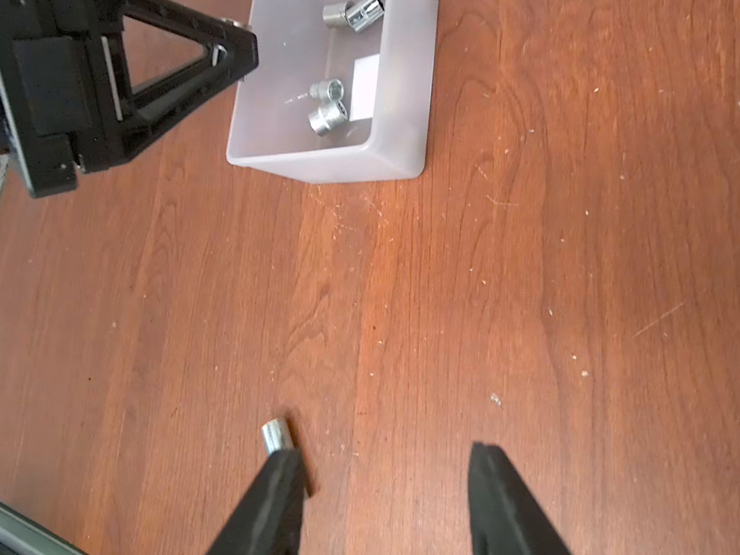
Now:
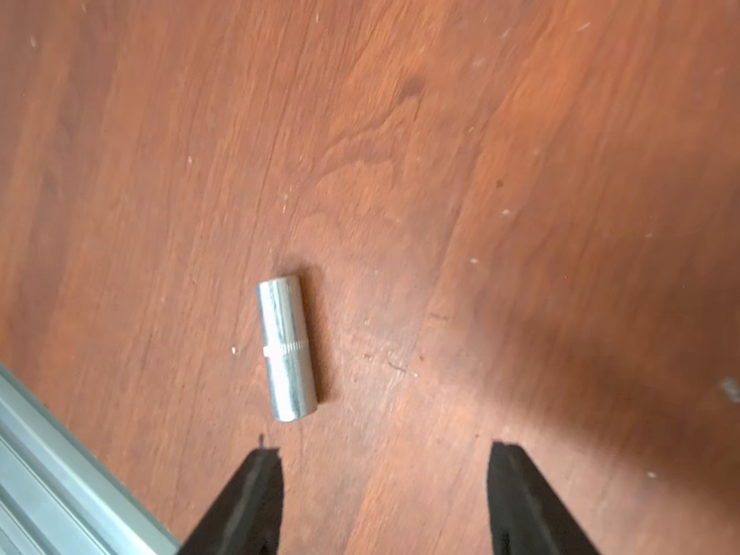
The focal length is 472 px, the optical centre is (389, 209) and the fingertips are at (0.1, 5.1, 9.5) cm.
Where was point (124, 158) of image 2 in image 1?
[177, 380]
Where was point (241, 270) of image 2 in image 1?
[254, 426]
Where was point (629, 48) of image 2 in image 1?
[411, 245]
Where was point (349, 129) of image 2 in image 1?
[298, 322]
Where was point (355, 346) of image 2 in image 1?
[323, 450]
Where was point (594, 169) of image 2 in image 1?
[412, 306]
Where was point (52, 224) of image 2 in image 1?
[134, 441]
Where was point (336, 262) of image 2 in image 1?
[305, 401]
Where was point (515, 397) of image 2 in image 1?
[408, 445]
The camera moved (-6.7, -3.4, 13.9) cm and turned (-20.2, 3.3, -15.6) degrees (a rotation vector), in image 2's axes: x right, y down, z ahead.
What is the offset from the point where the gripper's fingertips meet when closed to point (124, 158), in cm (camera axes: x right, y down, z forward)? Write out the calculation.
Same point in image 1: (177, 380)
Lens distortion: small, but non-square pixels can throw off triangulation
Depth by eye ≈ 23.5 cm
Right of the camera ≈ -13.2 cm
Down from the camera ≈ -2.3 cm
From the fingertips = (right, down, depth) - fingertips = (-13.2, -2.3, 23.5) - (0.1, 5.1, 9.5) = (-13.3, -7.4, 14.0) cm
Between the fingers? no
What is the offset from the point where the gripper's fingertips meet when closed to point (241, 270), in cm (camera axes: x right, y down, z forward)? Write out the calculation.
Same point in image 1: (254, 426)
Lens distortion: small, but non-square pixels can throw off triangulation
Depth by eye ≈ 20.0 cm
Right of the camera ≈ -6.3 cm
Down from the camera ≈ 2.4 cm
From the fingertips = (right, down, depth) - fingertips = (-6.3, 2.4, 20.0) - (0.1, 5.1, 9.5) = (-6.4, -2.7, 10.5) cm
Between the fingers? no
